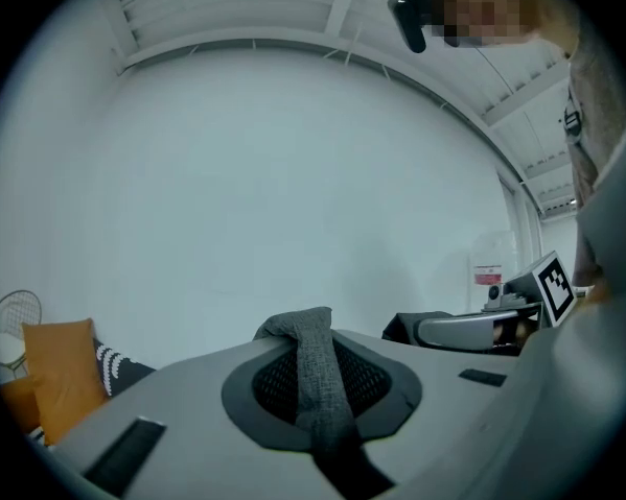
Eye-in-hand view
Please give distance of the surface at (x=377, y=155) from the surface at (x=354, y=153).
13.6 cm
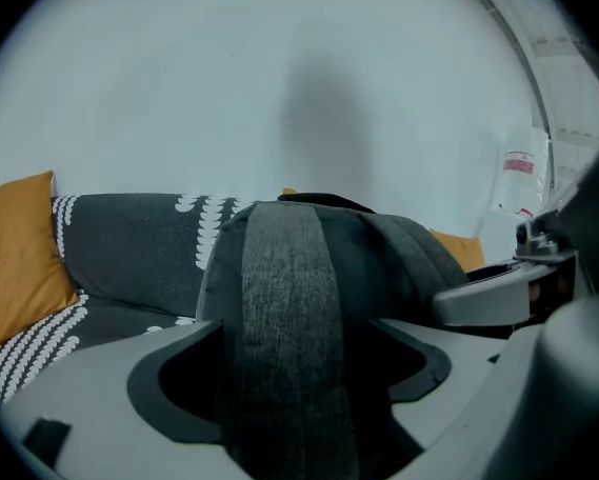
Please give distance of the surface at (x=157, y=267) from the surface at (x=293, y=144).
44.9 cm
